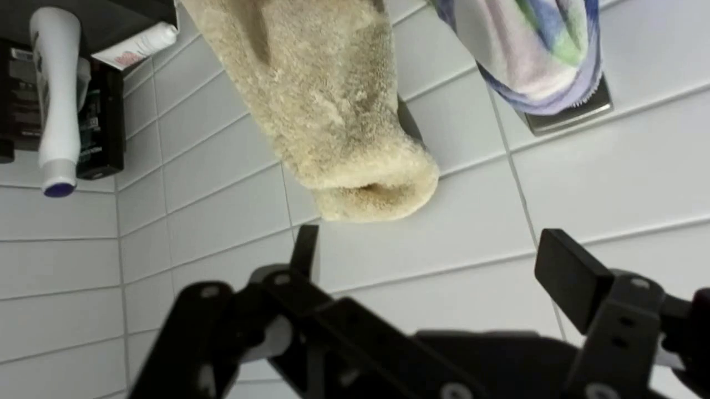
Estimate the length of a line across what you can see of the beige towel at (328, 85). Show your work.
Physical span ≈ 12.1 cm
Edges: (261, 128), (393, 45)
Apparent span = √((393 - 261)² + (128 - 45)²) = 156 px
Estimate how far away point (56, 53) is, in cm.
47.0
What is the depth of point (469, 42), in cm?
22.9
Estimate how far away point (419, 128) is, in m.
0.338
